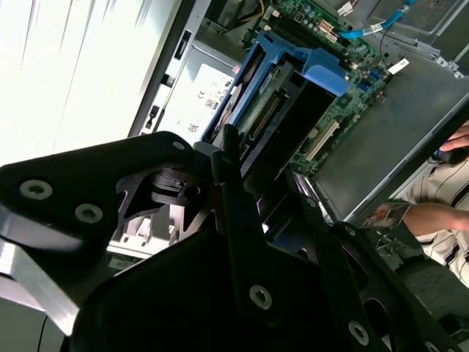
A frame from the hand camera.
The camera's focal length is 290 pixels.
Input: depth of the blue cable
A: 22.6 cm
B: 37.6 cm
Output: B
